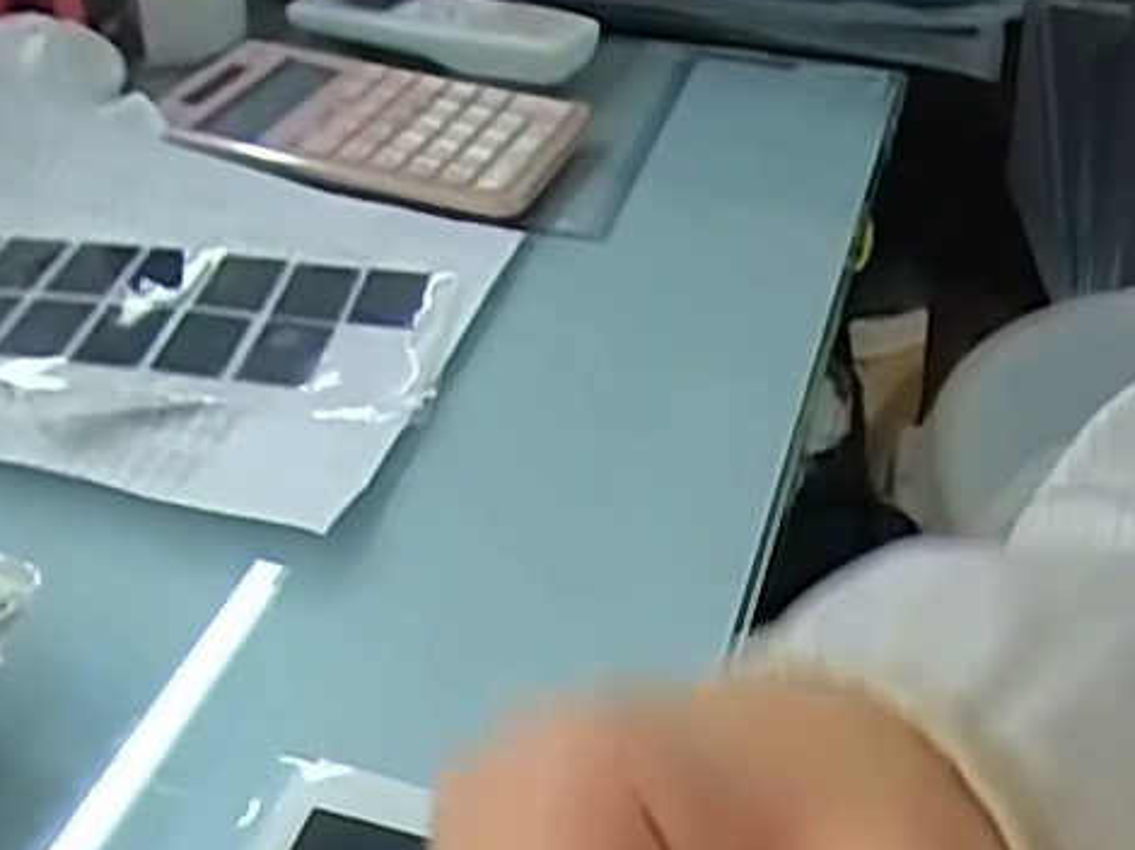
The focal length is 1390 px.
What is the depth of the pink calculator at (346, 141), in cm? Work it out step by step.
Edges: (170, 90), (563, 167)
Real size: about 18.1 cm
Size in pixels = sqrt((563 - 170)^2 + (167 - 90)^2) = 400 px
Distance = focal length * real size / size in pixels = 1390 * 18.1 / 400 = 62.9 cm
